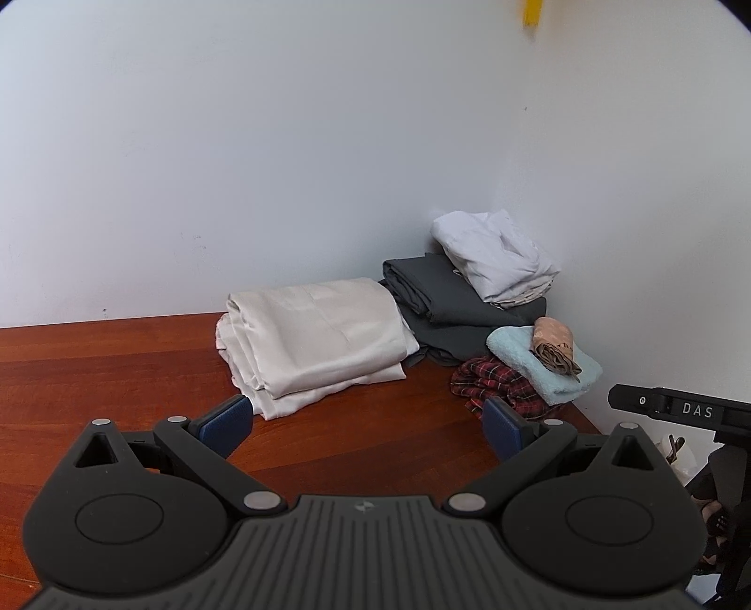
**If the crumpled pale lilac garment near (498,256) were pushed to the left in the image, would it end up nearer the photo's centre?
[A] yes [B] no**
[A] yes

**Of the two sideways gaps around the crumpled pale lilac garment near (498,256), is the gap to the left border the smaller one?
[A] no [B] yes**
[A] no

